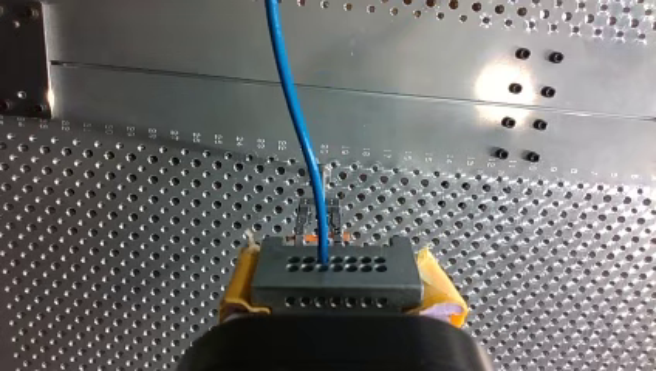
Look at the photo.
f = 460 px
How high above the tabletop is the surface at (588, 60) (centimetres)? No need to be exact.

0 cm

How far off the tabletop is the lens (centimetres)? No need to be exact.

43 cm

